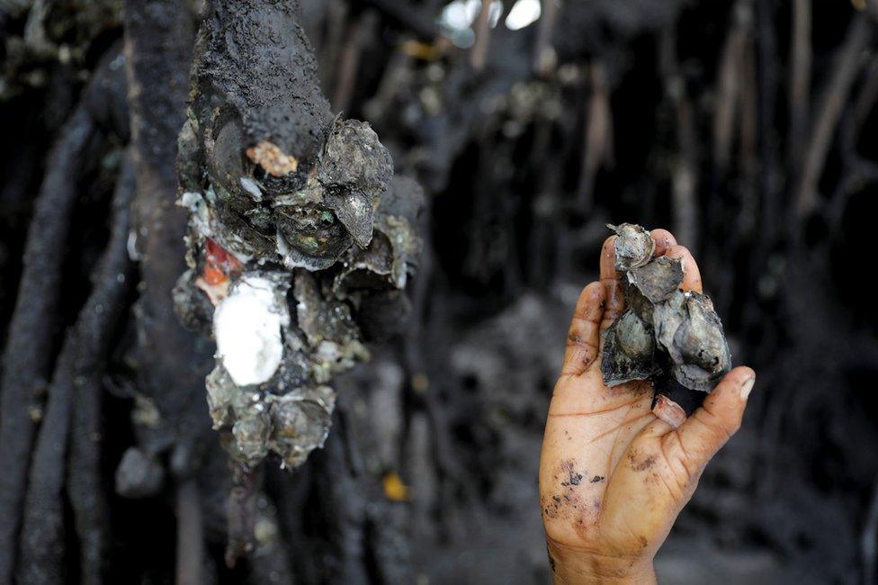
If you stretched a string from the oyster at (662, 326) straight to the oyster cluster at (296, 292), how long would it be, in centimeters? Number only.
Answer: 19.0
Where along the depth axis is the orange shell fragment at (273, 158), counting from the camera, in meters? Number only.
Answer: 0.476
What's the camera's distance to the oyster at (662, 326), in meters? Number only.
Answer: 0.525
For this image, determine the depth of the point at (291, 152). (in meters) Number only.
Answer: 0.477
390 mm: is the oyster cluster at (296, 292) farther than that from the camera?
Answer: Yes
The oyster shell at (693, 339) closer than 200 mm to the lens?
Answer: No
